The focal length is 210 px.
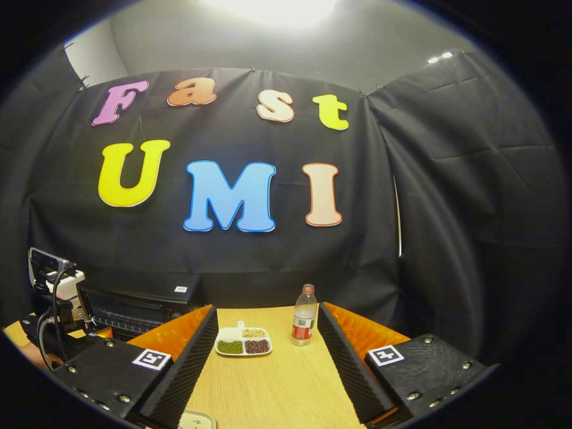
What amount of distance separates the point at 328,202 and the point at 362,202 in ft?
0.59

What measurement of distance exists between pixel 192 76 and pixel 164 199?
30.70 inches

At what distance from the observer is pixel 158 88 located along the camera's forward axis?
66.9cm

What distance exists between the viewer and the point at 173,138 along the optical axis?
0.67 meters

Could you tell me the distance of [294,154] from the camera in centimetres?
81.5

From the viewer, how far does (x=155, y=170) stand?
0.63m

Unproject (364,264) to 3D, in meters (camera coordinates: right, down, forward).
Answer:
(0.358, 0.250, 0.843)

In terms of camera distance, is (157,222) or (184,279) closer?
(184,279)

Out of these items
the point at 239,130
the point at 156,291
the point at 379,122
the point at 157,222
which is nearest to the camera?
the point at 156,291

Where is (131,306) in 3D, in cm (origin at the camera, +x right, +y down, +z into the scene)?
(-35.1, 24.1, 31.7)

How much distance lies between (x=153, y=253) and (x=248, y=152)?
56.8cm

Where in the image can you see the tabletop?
(275, 395)

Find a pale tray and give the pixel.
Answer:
[197,428]

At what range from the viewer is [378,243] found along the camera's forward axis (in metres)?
0.85

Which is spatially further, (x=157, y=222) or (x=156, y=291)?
(x=157, y=222)

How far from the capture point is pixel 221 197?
69.9 cm

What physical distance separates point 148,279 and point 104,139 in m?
0.73

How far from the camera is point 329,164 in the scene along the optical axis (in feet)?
2.82

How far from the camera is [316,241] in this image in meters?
0.80

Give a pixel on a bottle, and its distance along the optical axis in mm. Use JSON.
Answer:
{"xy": [305, 315], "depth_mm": 460}
